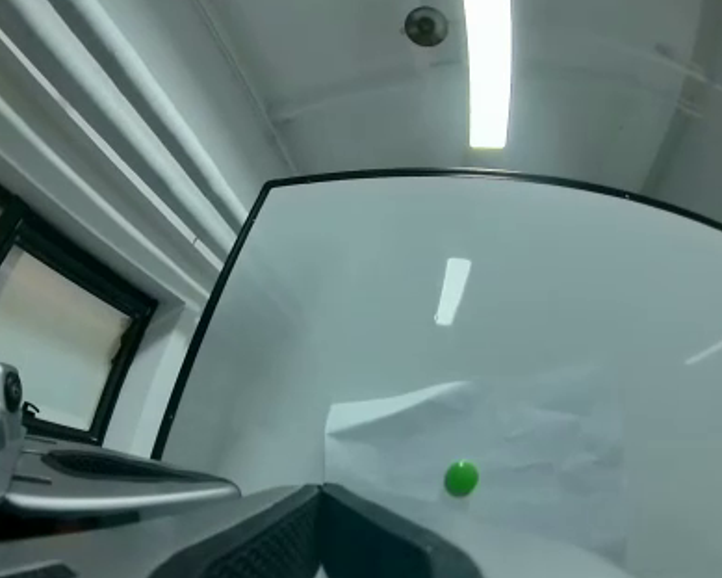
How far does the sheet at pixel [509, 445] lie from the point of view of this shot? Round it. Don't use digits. twenty-two centimetres
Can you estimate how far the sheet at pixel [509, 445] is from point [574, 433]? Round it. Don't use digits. seven centimetres
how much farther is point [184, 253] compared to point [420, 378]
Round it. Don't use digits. one hundred five centimetres
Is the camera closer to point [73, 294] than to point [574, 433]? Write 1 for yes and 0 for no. 0
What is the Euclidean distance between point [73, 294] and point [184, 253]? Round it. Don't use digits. sixty-one centimetres
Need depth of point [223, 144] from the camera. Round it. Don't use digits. one hundred fifty-four centimetres
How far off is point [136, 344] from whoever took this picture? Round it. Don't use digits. one hundred twenty-three centimetres
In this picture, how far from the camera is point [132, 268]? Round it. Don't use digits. one hundred thirteen centimetres
